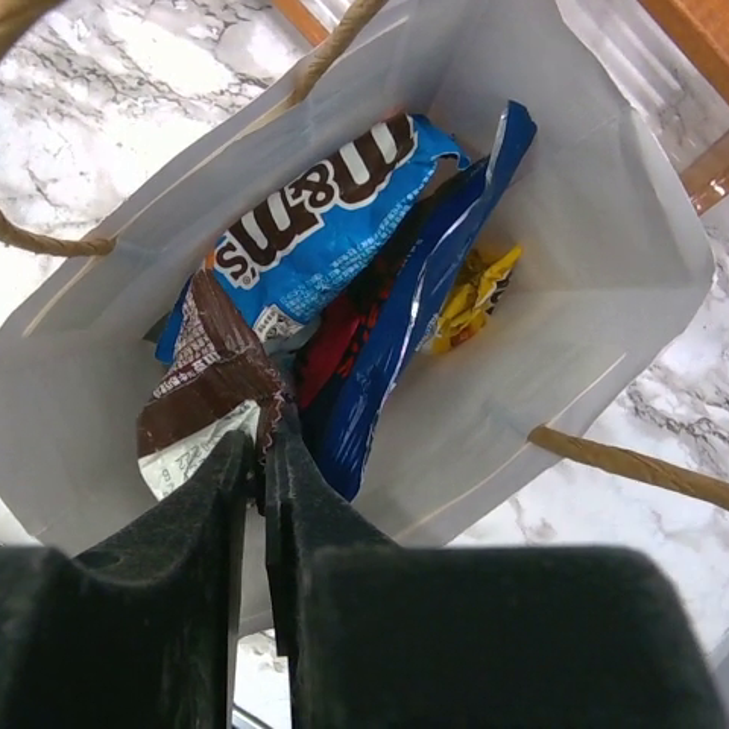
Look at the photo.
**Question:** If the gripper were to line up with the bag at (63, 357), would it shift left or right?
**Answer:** left

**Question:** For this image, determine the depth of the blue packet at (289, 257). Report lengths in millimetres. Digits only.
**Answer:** 186

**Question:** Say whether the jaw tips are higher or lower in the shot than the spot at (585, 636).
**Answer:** higher

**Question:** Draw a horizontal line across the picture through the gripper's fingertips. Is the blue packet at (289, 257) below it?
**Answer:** no

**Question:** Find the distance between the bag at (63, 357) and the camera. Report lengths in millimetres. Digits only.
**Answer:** 160

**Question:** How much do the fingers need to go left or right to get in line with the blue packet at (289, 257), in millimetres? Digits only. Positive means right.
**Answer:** 9

